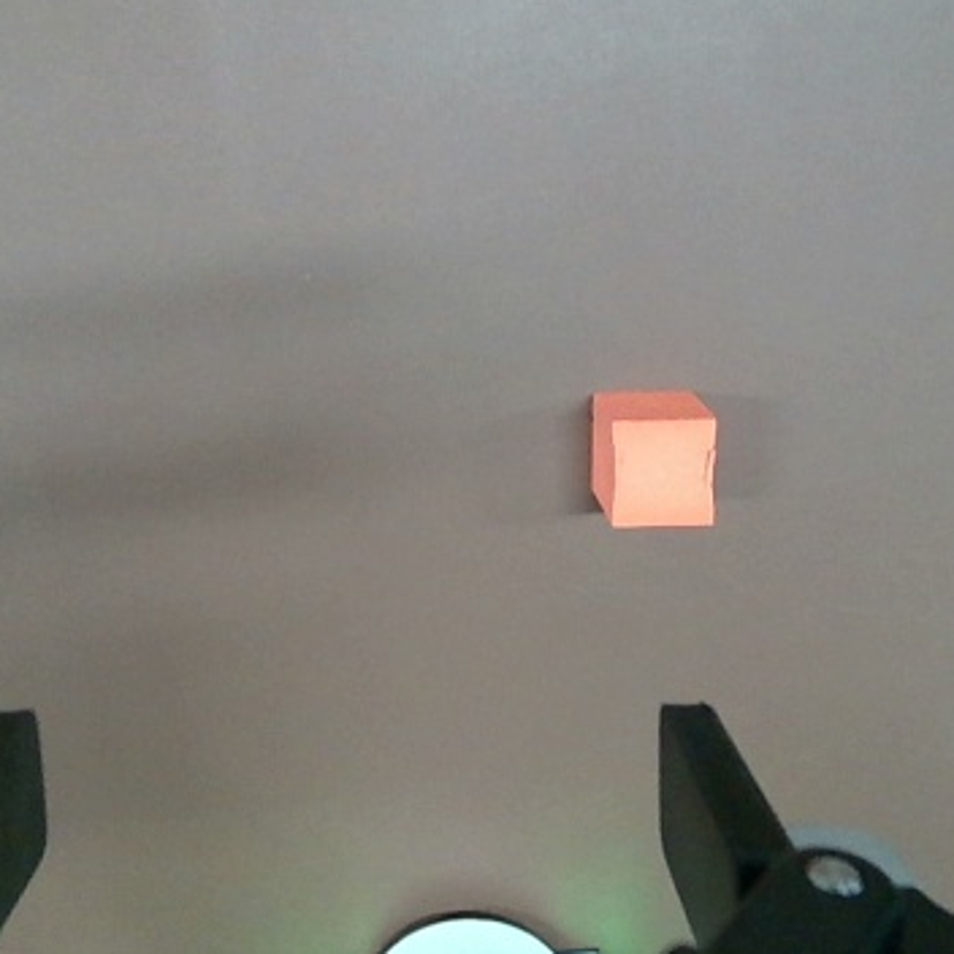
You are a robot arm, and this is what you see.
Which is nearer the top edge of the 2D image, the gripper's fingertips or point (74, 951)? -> the gripper's fingertips
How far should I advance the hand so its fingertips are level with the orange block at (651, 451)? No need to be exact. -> 41 centimetres
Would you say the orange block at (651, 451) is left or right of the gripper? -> right
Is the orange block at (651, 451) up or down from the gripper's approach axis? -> down
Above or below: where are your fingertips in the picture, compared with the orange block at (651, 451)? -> below
